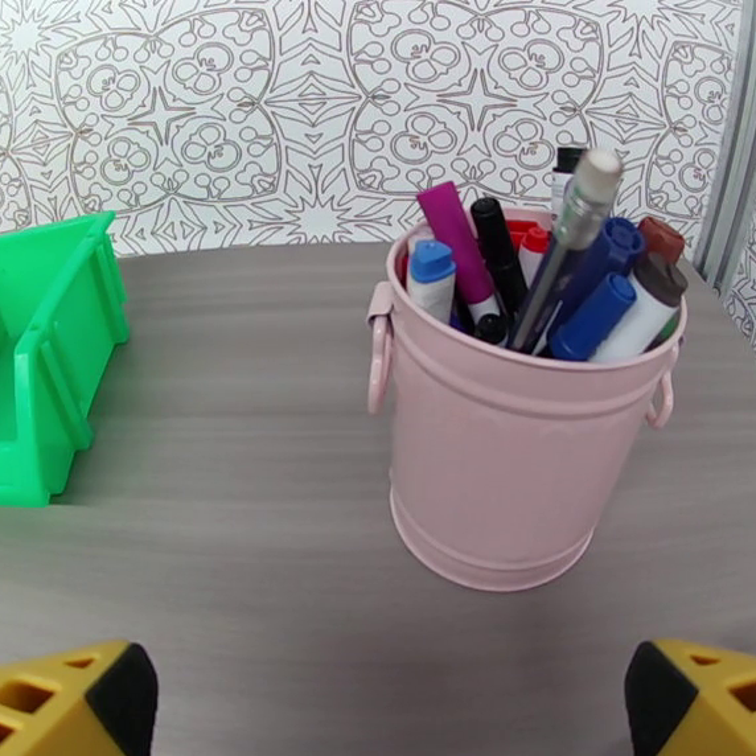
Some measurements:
Operator: If we moved the pink bucket-shaped cup instead of the camera, which way sideways would it need to go to be horizontally centred in the photo?
Robot: left
Operator: Would a 10 centimetres forward shift leave the gripper's fingertips short of the pink bucket-shaped cup? (Y/N)
Robot: N
